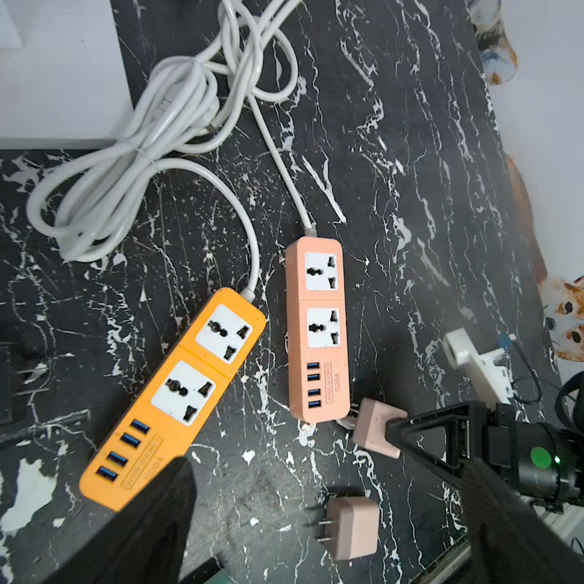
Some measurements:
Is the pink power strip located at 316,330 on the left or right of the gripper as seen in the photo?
left
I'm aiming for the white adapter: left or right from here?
right
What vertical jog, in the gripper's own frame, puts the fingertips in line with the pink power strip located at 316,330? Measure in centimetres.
down: 7.8 centimetres
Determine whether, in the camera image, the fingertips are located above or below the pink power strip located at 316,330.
below
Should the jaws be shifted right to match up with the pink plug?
yes
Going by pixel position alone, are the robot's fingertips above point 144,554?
yes
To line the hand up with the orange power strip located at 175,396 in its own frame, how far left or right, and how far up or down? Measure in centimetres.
left: 11.3 centimetres / down: 8.3 centimetres
